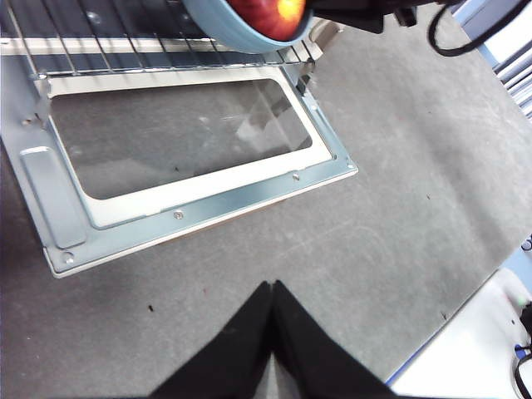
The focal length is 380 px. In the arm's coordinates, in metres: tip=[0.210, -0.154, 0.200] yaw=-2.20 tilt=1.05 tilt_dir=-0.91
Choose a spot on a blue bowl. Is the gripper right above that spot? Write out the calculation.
Blue bowl: at (217, 18)
Spot straight below the gripper: (154, 386)
Offset right in the picture ≈ -0.024 m, after correcting for the viewing angle (in raw pixels, the point is right of the landing spot)
Offset up in the picture ≈ 0.225 m
Picture right, in the arm's axes = (cos(yaw), sin(yaw)) = (cos(-2.20), sin(-2.20)) = (-0.589, -0.808)
Picture up, in the arm's axes = (-sin(yaw), cos(yaw)) = (0.808, -0.589)
Move = offset right × picture right + offset up × picture up = -0.024 × (-0.589, -0.808) + 0.225 × (0.808, -0.589) = (0.196, -0.113) m
Target = tip + move = (0.210, -0.154) + (0.196, -0.113) = (0.406, -0.267) m
Length of the move = √(0.196² + (-0.113)²) = 0.226 m
Lined up (within 0.02 m)? 0.226 ≥ 0.02, so no
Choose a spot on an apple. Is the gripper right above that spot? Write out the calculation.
Apple: at (276, 18)
Spot straight below the gripper: (154, 386)
Offset right in the picture ≈ 0.020 m
Offset up in the picture ≈ 0.246 m
Picture right, in the arm's axes = (cos(yaw), sin(yaw)) = (cos(-2.20), sin(-2.20)) = (-0.589, -0.808)
Picture up, in the arm's axes = (-sin(yaw), cos(yaw)) = (0.808, -0.589)
Move = offset right × picture right + offset up × picture up = 0.020 × (-0.589, -0.808) + 0.246 × (0.808, -0.589) = (0.187, -0.161) m
Target = tip + move = (0.210, -0.154) + (0.187, -0.161) = (0.397, -0.315) m
Length of the move = √(0.187² + (-0.161)²) = 0.247 m
Lined up (within 0.02 m)? 0.247 ≥ 0.02, so no
